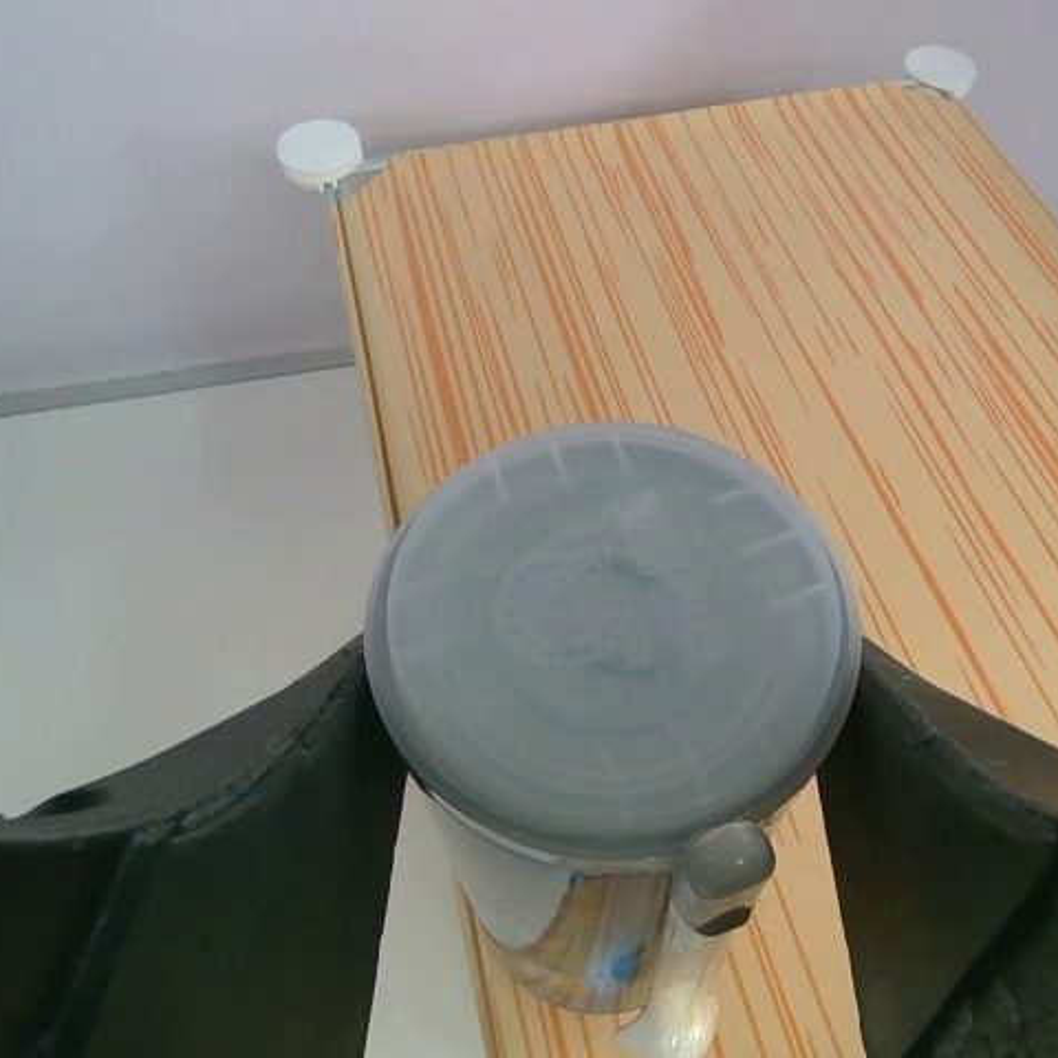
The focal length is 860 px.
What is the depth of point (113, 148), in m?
0.537
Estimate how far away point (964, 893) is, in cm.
7.8
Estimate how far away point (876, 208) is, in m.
0.373
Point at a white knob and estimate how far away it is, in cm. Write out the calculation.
Location: (318, 153)
Opposite edges: (282, 169), (359, 138)
Size in the image = √((359 − 282)² + (169 − 138)²) = 83 px
True size ≈ 3.6 cm
Depth = focal length × true size / size in the image = 860 × 3.6 / 83 = 37.3 cm
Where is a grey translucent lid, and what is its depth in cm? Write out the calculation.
Location: (611, 622)
Opposite edges: (366, 642), (858, 642)
Size in the image = 858 − 366 = 492 px
True size ≈ 6.3 cm
Depth = focal length × true size / size in the image = 860 × 6.3 / 492 = 11.0 cm
